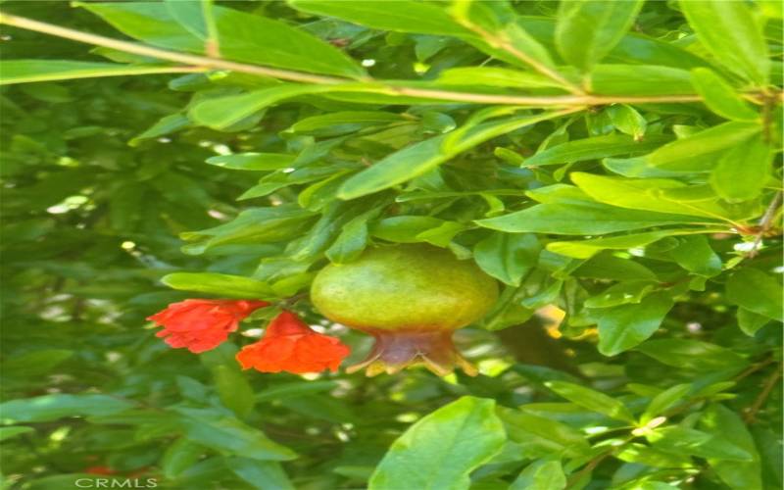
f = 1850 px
**Question:** As seen in the photo, which lies farther from the camera: the red pomegranate flower at column 202, row 321 or the green leaf at column 430, row 156?
**Answer:** the red pomegranate flower

**Question:** The green leaf at column 430, row 156 length?
**Answer:** 6.6 cm

**Question:** Estimate the physical length of the red pomegranate flower at column 202, row 321 from the picture.
**Answer:** 4.5 cm

